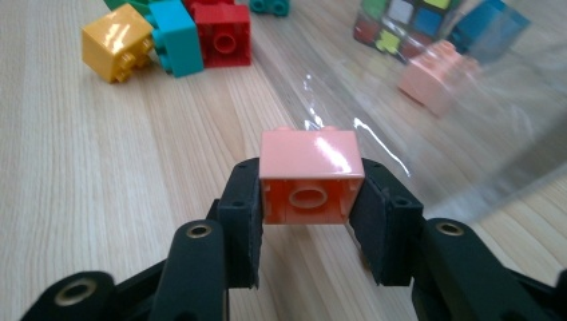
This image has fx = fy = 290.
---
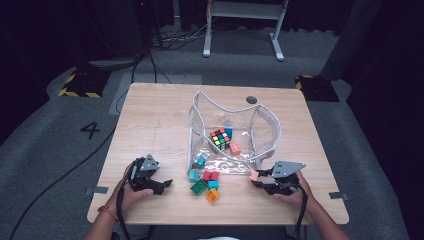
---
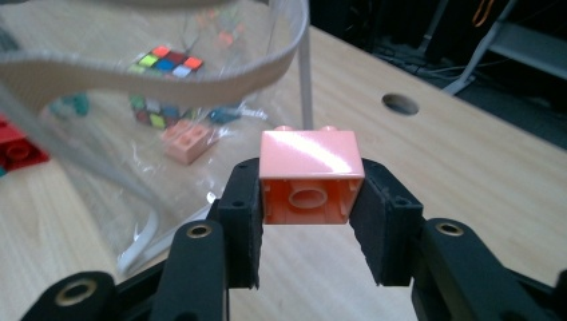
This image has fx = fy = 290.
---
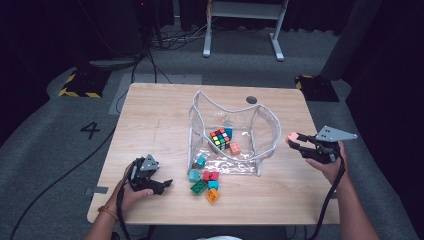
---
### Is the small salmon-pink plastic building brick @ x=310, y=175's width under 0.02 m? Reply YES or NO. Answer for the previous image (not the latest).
NO

